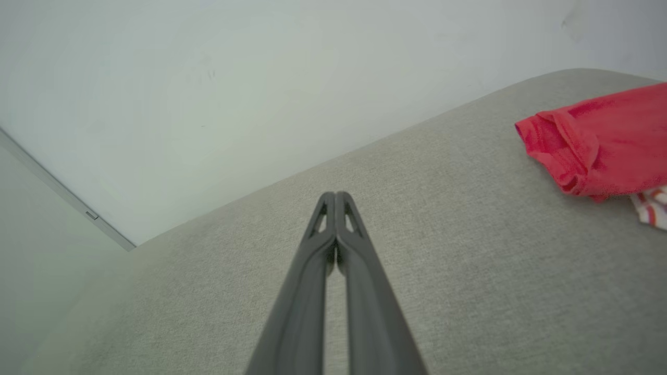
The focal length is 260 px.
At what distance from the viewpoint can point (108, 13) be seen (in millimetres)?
548

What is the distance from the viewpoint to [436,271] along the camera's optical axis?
8.31 inches

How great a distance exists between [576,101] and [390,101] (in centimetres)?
35.8

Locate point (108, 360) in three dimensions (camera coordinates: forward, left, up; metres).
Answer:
(0.305, 0.281, -0.222)

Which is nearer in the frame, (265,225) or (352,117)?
(265,225)

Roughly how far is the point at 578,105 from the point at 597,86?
0.134 meters

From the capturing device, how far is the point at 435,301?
193 mm

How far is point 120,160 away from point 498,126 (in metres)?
0.943

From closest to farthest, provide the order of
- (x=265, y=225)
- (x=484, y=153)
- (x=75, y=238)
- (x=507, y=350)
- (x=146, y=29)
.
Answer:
(x=507, y=350) → (x=484, y=153) → (x=265, y=225) → (x=146, y=29) → (x=75, y=238)

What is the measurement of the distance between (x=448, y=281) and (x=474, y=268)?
0.023m

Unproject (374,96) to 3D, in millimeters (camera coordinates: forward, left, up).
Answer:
(607, -101, 208)

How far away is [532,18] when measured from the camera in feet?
1.661

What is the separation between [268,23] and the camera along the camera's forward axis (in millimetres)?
542

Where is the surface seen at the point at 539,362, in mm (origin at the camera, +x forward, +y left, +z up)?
(143, -121, -105)

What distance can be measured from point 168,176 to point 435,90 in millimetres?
779

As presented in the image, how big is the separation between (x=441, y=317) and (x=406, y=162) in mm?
216

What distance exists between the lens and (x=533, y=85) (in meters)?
0.396

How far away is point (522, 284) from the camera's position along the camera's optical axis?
177mm

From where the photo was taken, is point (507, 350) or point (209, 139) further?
point (209, 139)

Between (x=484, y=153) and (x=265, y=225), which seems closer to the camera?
(x=484, y=153)

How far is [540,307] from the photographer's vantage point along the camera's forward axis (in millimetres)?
163

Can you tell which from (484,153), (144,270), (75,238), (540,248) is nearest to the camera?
(540,248)

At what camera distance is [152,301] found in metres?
0.363
